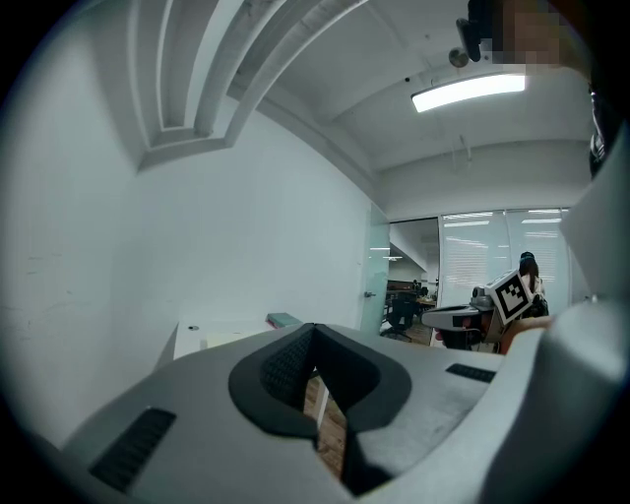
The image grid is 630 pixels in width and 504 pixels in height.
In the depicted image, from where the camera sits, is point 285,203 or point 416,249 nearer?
point 285,203

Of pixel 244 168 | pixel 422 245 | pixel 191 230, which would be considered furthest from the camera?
pixel 422 245

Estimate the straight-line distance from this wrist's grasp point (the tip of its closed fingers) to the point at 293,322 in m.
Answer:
1.05

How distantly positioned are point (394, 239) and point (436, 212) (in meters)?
1.38

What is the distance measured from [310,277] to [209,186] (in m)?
1.15

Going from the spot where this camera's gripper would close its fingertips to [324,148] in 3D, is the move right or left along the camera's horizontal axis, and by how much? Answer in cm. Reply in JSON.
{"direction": "right", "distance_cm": 12.4}

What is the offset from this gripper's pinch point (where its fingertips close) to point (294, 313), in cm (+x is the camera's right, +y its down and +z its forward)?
(-19.7, 51.7, 120.8)

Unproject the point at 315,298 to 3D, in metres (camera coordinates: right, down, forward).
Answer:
(0.003, 0.482, 1.500)

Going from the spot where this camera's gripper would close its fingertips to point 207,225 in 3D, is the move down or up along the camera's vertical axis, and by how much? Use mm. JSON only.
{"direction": "up", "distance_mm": 228}

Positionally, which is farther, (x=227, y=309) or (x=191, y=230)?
(x=227, y=309)

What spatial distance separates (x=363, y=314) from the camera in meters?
2.07

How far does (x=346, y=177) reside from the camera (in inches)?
76.40

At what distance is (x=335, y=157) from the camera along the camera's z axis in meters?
2.06

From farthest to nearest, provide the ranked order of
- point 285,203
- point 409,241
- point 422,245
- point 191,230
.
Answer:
1. point 422,245
2. point 409,241
3. point 285,203
4. point 191,230

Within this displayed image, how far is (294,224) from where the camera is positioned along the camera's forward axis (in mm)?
1340

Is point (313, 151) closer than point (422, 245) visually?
Yes

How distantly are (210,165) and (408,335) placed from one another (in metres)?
4.23

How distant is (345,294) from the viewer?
6.086ft

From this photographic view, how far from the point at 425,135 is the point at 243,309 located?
3686mm

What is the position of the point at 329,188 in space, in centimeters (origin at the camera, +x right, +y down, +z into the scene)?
(16.7, -76.0, 168.4)

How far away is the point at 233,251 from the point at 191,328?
0.57 meters

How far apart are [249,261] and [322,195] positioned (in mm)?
1055

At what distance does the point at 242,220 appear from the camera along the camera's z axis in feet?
3.34

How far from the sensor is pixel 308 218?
1.46m

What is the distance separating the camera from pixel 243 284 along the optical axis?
1.01 meters

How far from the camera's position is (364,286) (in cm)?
215.8

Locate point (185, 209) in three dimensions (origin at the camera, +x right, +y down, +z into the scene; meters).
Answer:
(-0.821, -0.274, 0.748)
